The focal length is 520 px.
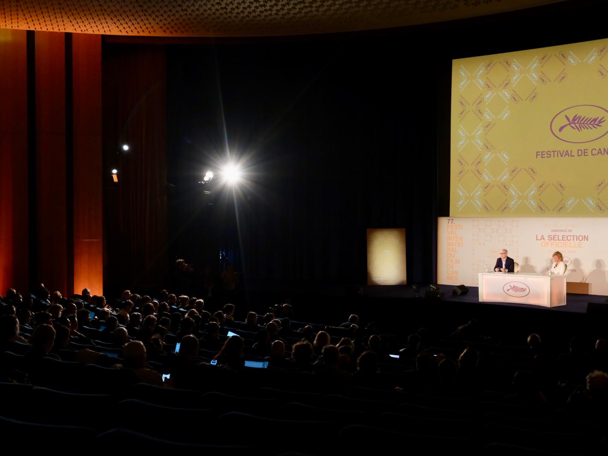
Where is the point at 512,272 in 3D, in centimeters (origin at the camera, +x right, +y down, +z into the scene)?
(420, 90, 1039)

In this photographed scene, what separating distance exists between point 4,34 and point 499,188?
1161 cm

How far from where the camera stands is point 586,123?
10.7 meters

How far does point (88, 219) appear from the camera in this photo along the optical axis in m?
12.2

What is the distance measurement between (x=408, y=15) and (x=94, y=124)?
7543 mm

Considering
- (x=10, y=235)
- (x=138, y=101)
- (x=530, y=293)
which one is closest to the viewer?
(x=530, y=293)

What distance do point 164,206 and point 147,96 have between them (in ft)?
10.00

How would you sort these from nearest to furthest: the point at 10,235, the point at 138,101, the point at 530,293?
1. the point at 530,293
2. the point at 10,235
3. the point at 138,101

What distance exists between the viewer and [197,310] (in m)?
7.84

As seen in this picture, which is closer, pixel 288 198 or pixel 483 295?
pixel 483 295

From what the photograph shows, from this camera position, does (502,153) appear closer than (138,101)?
Yes

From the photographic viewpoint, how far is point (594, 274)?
10983 millimetres

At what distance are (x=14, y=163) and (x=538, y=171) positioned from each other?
459 inches

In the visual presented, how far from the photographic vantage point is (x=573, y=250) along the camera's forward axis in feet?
36.7

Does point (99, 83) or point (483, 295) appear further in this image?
point (99, 83)

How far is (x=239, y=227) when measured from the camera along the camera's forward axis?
49.1 feet

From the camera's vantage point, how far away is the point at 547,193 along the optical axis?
11139 mm

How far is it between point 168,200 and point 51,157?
10.8ft

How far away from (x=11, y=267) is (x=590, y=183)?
12.6m

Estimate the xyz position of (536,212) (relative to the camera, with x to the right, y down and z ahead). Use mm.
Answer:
(5090, -342, 11304)

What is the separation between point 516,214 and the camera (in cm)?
1152

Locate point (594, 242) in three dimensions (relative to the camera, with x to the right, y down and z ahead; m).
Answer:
(6.20, 0.32, 11.00)

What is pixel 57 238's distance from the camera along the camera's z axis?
12.0 m
